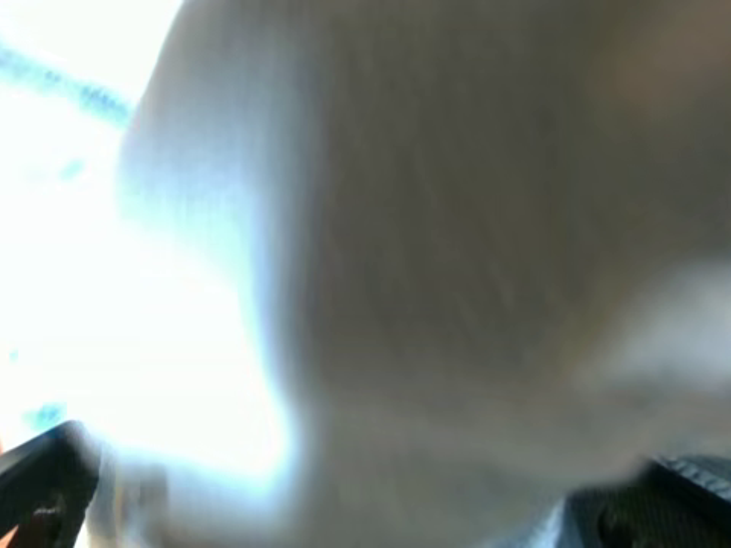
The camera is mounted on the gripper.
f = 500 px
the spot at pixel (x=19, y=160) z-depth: 6 in
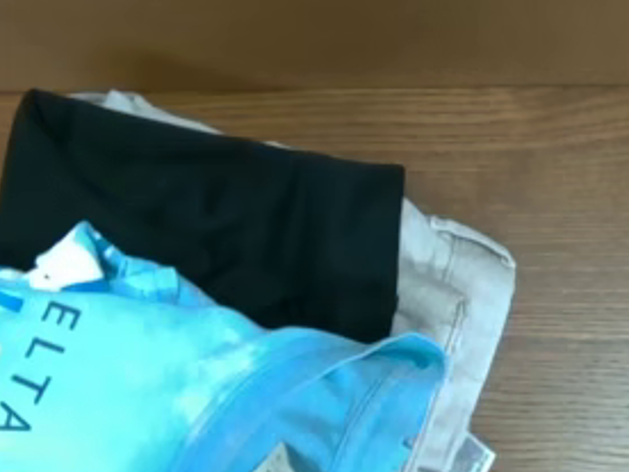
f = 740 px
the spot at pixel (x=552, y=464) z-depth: 16 in
